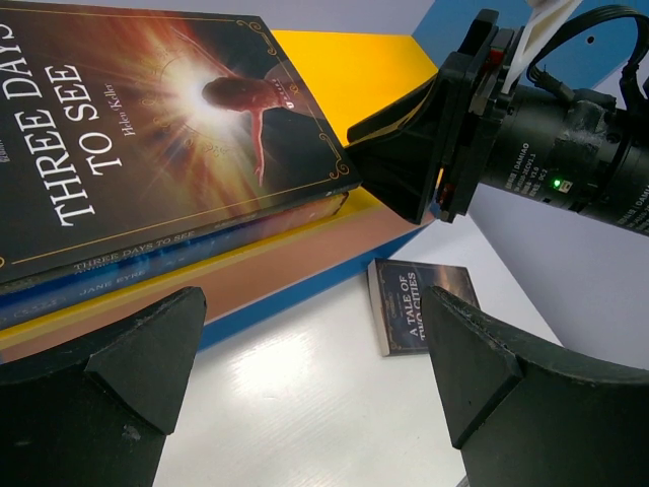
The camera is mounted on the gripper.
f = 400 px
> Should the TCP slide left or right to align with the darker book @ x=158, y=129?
left
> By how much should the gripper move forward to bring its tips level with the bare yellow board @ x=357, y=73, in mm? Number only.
301
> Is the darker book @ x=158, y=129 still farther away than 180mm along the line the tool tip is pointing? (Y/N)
N.
